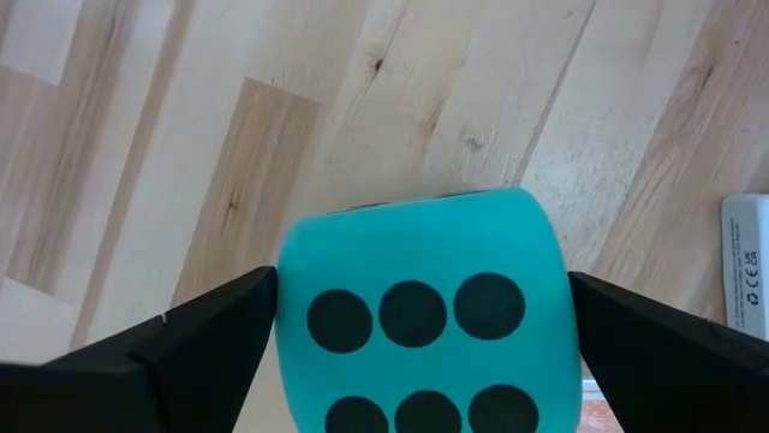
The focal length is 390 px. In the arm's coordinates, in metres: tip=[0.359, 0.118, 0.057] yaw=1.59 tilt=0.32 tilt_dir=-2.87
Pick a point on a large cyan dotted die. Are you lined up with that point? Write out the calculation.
Large cyan dotted die: pixel (425, 325)
Spot straight below the gripper: (422, 284)
Offset right in the picture ≈ 0.001 m
Offset up in the picture ≈ -0.008 m
Picture right, in the arm's axes = (cos(yaw), sin(yaw)) = (cos(1.59), sin(1.59)) = (-0.019, 1.000)
Picture up, in the arm's axes = (-sin(yaw), cos(yaw)) = (-1.000, -0.019)
Move = offset right × picture right + offset up × picture up = 0.001 × (-0.019, 1.000) + (-0.008) × (-1.000, -0.019) = (0.008, 0.001) m
Goal = tip + move = (0.359, 0.118) + (0.008, 0.001) = (0.367, 0.119) m
Length of the move = √(0.008² + 0.001²) = 0.008 m
Lined up (within 0.02 m)? 0.008 < 0.02, so yes
